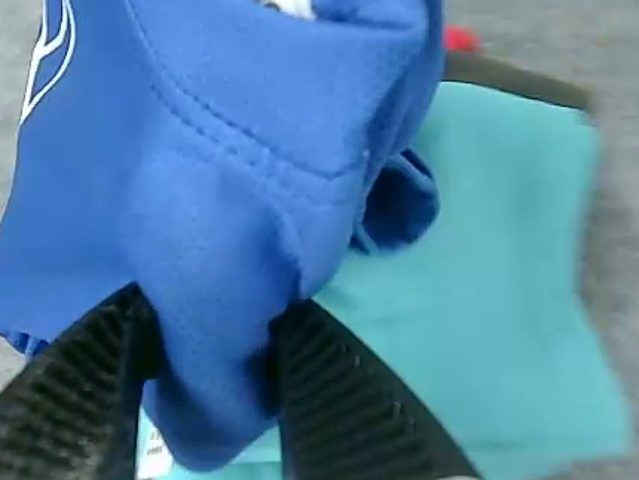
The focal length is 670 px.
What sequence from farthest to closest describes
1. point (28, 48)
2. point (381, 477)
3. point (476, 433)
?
point (28, 48)
point (476, 433)
point (381, 477)

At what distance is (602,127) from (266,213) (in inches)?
10.04

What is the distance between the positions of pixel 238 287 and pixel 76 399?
0.034 m

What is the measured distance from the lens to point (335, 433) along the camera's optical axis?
9.6 cm

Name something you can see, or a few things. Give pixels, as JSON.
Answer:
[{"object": "teal shirt", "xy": [486, 289]}, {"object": "dark shirt", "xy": [519, 83]}]

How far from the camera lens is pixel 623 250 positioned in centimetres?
33.0

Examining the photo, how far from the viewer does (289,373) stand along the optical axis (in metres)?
0.109

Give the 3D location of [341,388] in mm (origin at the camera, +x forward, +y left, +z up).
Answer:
(104, -3, -22)

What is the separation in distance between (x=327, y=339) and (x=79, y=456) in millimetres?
45

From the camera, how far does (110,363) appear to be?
10.4cm

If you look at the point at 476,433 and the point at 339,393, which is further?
the point at 476,433

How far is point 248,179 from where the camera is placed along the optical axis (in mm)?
112

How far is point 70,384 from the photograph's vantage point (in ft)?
0.320

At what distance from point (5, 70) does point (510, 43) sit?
22.4 cm

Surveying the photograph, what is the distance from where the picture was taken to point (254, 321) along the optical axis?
0.121 m

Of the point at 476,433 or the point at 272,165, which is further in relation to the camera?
the point at 476,433

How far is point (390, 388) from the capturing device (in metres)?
0.103

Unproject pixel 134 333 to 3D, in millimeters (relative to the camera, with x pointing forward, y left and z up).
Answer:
(114, 32, -16)
